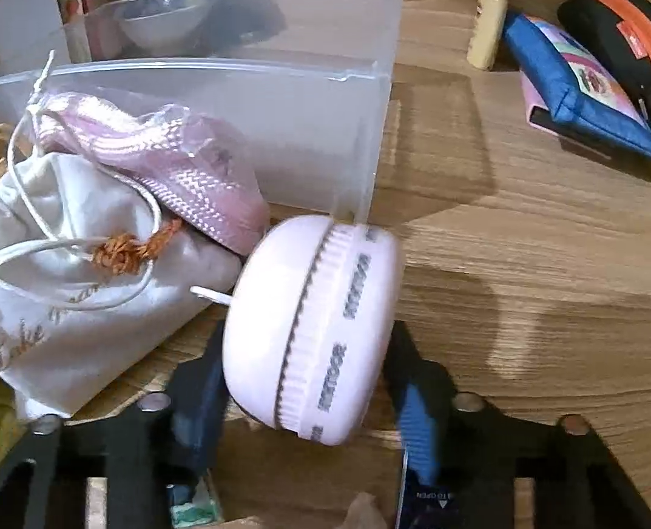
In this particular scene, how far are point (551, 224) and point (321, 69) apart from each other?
0.15 meters

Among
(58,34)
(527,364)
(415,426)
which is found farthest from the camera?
(58,34)

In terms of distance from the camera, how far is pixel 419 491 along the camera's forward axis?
97 mm

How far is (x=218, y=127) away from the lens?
0.11 meters

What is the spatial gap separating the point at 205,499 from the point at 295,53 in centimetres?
28.5

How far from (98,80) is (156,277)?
0.320 ft

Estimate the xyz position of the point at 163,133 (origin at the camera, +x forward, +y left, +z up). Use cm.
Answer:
(10.0, 4.8, 3.9)

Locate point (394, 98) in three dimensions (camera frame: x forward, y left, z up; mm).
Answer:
(257, -53, 122)

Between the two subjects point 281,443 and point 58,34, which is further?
point 58,34

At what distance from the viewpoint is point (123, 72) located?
12.5 centimetres

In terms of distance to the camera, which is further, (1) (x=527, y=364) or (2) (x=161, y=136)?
(1) (x=527, y=364)

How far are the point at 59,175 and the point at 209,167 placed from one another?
0.173 feet

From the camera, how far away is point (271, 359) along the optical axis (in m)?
0.08

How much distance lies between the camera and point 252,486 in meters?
0.10

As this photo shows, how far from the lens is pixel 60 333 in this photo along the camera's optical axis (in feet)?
0.30

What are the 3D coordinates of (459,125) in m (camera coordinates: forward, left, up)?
(0.239, -0.095, 0.096)

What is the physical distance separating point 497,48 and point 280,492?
16.33 inches

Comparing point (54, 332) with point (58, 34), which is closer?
point (54, 332)

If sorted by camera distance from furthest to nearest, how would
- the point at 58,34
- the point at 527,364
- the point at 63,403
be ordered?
the point at 58,34 → the point at 527,364 → the point at 63,403

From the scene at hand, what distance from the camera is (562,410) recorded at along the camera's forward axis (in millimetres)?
119

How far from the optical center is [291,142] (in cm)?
14.2

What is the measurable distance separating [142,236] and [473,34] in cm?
37.9

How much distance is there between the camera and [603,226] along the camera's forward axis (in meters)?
0.18
